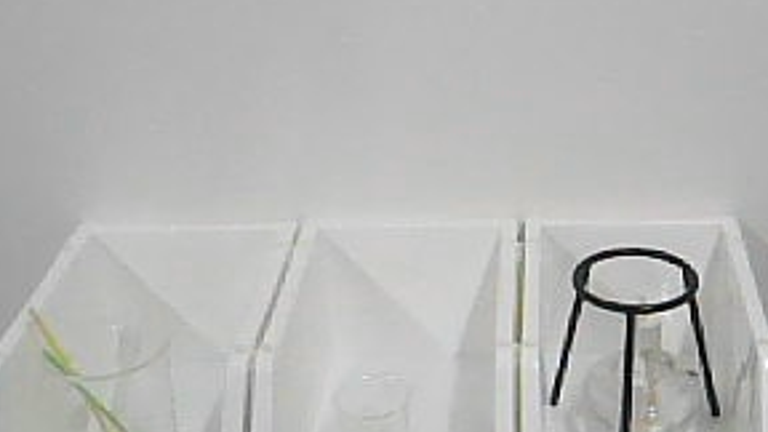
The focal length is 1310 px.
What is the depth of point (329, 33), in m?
0.886
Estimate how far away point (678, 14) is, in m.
0.891
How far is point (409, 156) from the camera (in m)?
0.926
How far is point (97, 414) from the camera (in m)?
0.848
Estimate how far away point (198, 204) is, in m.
0.935
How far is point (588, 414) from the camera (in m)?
0.917
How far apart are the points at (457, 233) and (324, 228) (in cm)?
9.5
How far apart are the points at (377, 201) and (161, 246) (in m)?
0.157
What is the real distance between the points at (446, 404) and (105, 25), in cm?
34.9
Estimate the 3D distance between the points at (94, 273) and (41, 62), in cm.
15.0
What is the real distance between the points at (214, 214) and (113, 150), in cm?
8.2
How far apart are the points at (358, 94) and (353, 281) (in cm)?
13.9
